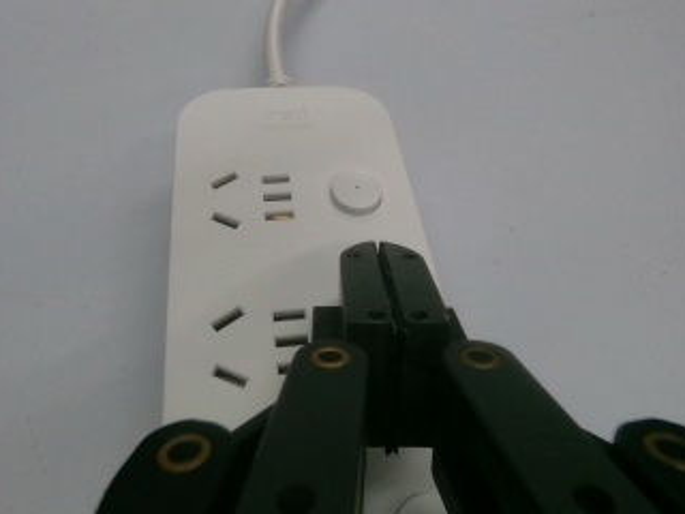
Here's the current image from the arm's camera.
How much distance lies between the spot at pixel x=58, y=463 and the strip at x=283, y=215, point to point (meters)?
0.085
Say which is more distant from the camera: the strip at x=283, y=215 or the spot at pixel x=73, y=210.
spot at pixel x=73, y=210
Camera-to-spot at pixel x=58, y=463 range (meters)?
0.114
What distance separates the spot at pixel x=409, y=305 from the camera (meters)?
0.081
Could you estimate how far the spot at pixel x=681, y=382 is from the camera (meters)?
0.145
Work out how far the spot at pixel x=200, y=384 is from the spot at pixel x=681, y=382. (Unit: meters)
0.143
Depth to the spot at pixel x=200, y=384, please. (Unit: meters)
0.099
